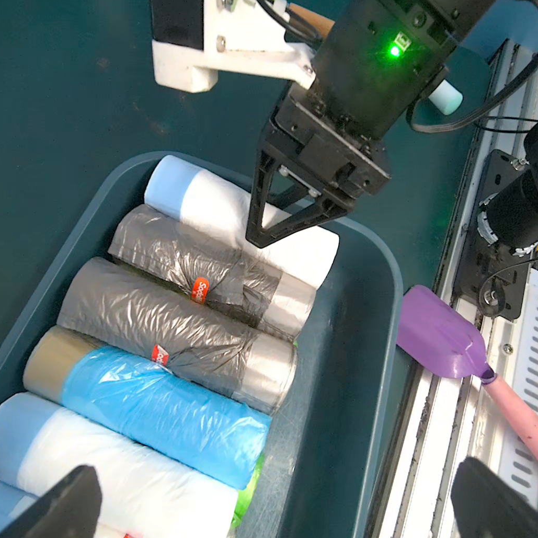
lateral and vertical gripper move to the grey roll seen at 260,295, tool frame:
left by 9 mm, then down by 40 mm
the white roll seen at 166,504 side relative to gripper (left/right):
left
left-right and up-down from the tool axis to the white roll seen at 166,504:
left by 60 mm, then down by 113 mm
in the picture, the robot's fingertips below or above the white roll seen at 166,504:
above
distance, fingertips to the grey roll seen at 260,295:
157 mm
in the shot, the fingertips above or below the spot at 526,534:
above
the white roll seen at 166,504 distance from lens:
199 mm
